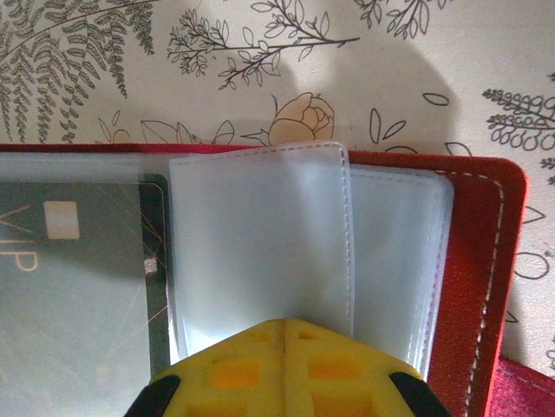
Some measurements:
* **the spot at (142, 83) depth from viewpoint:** 11.2 cm
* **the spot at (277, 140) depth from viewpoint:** 9.0 cm
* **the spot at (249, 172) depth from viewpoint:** 8.4 cm
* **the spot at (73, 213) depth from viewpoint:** 9.5 cm
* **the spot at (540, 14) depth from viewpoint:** 5.9 cm
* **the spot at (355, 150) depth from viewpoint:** 7.7 cm
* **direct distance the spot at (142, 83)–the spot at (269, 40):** 5.0 cm
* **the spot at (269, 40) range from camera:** 8.6 cm
